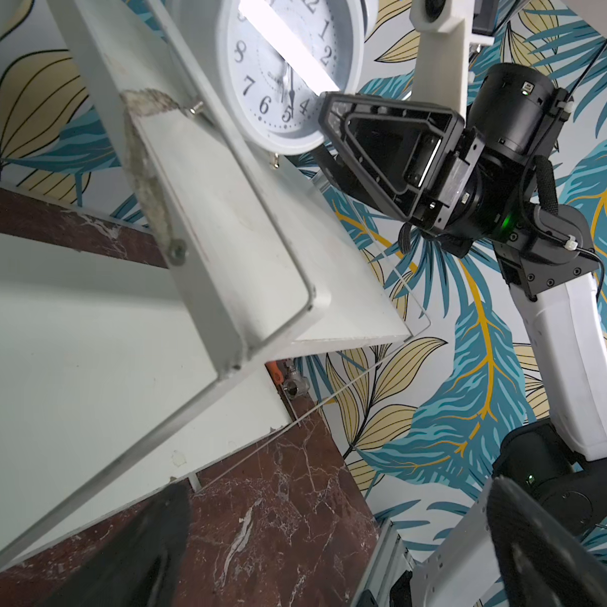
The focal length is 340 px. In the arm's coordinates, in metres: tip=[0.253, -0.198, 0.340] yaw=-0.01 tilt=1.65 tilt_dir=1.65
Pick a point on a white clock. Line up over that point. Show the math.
White clock: pixel (266, 93)
Where the gripper would land: below the image
Offset right in the image: about -0.105 m
Offset up in the image: about 0.102 m
Image right, in the arm's axes = (cos(yaw), sin(yaw)) = (cos(-0.01), sin(-0.01)) = (1.000, -0.010)
Image up, in the arm's axes = (-sin(yaw), cos(yaw)) = (0.010, 1.000)
Move = offset right * image right + offset up * image up = -0.105 * (1.000, -0.010) + 0.102 * (0.010, 1.000) = (-0.104, 0.103) m
Goal = tip + move = (0.253, -0.198) + (-0.104, 0.103) = (0.149, -0.095) m
Distance to move = sqrt((-0.104)^2 + 0.103^2) = 0.146 m
Lined up to begin with (within 0.02 m)? 0.146 >= 0.02, so no
